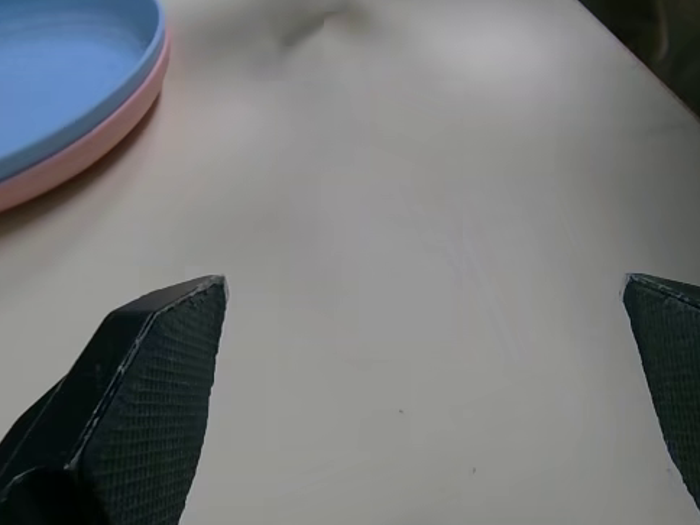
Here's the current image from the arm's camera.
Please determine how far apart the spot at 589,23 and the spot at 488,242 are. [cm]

16.3cm

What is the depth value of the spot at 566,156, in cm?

22.1cm

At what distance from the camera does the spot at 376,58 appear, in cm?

28.8cm

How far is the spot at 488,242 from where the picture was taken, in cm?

19.9cm

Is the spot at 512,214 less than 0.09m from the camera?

No

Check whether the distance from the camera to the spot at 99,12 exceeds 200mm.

Yes

